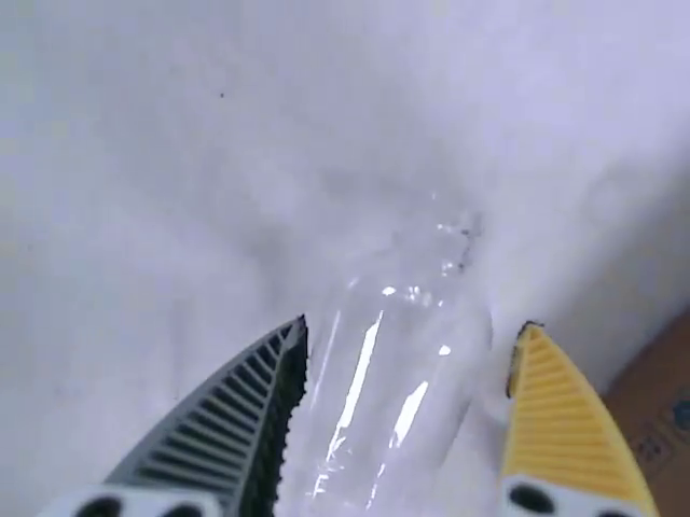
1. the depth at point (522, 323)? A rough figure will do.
144 millimeters
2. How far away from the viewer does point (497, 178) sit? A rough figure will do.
129 millimeters
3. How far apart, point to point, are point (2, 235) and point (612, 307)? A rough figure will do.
169 millimeters
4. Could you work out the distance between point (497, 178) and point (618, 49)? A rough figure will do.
42 millimeters
